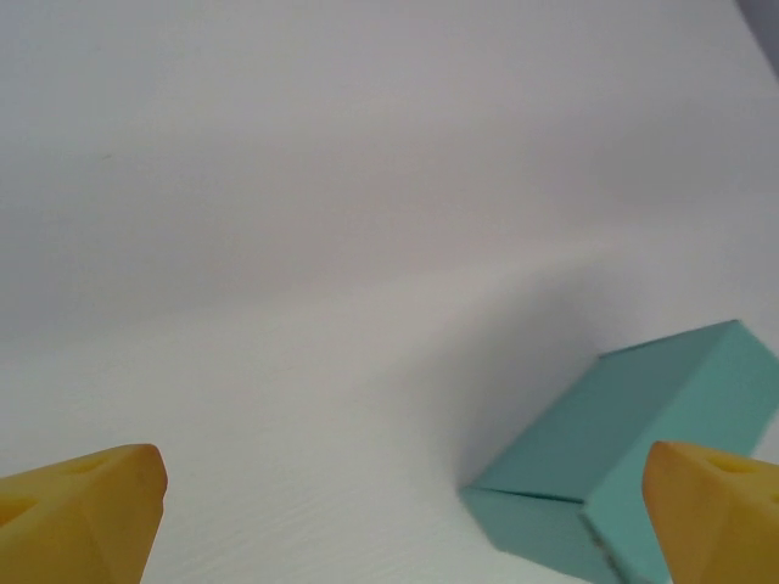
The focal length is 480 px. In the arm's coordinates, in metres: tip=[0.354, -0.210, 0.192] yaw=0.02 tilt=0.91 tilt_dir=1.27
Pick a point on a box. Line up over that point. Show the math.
Box: pixel (632, 437)
Going straight down, the gripper lands at: (267, 477)
Error right in the image ≈ 0.138 m
Error up in the image ≈ 0.016 m
Image right, in the arm's axes = (cos(yaw), sin(yaw)) = (cos(0.02), sin(0.02)) = (1.000, 0.020)
Image up, in the arm's axes = (-sin(yaw), cos(yaw)) = (-0.020, 1.000)
Move = error right × image right + error up × image up = 0.138 × (1.000, 0.020) + 0.016 × (-0.020, 1.000) = (0.138, 0.019) m
Target = tip + move = (0.354, -0.210) + (0.138, 0.019) = (0.492, -0.191) m
Length of the move = √(0.138² + 0.019²) = 0.139 m
Lined up before the move (within 0.02 m)? 0.139 ≥ 0.02, so no
